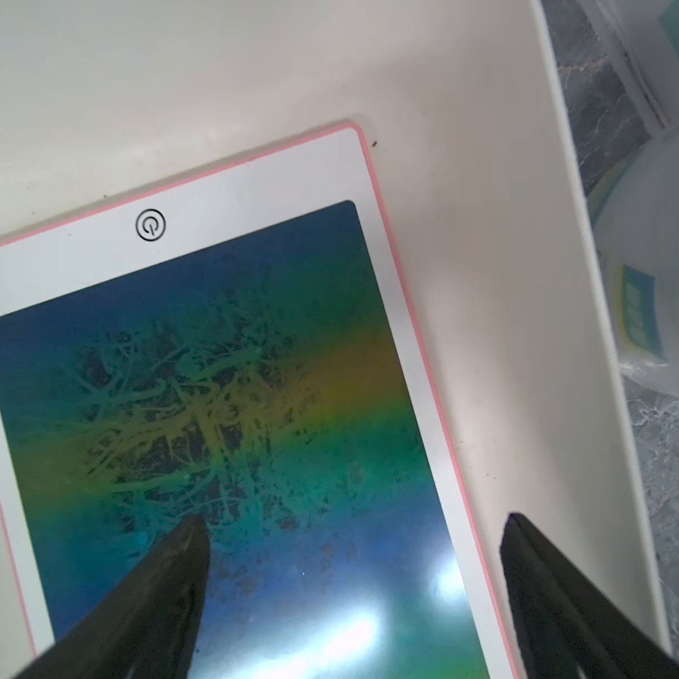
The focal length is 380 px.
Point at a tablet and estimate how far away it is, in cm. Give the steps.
Location: (197, 369)
Opposite edges: (3, 521), (436, 398)
Apparent size = √((436 − 3)² + (521 − 398)²) = 450 px
Actual size ≈ 19.0 cm
Distance = focal length × actual size ÷ apparent size = 380 × 19.0 ÷ 450 = 16.0 cm
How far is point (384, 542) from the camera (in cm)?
15.9
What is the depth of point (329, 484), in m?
0.159
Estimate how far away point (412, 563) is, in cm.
15.8
